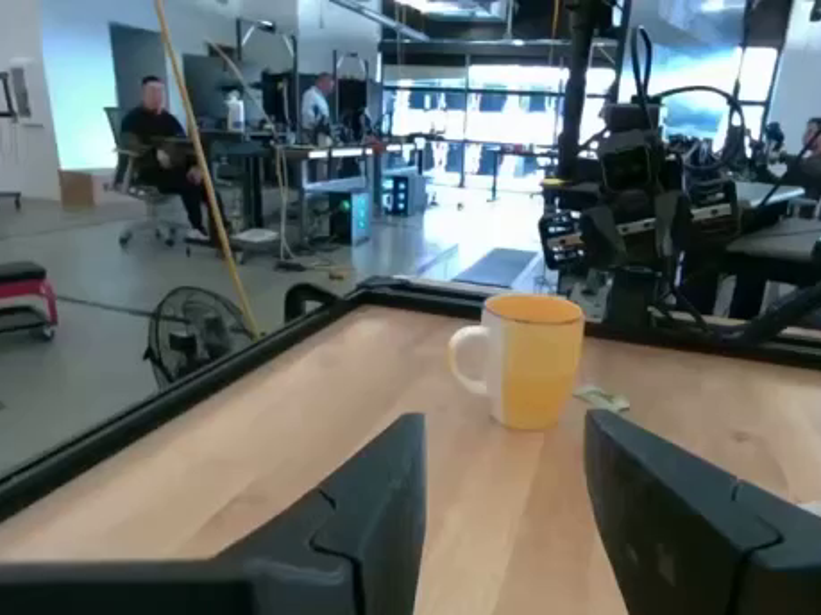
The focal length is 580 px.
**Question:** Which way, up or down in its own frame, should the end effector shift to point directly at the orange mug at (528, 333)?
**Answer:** down

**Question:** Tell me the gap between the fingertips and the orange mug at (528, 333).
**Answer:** ~35.6 centimeters

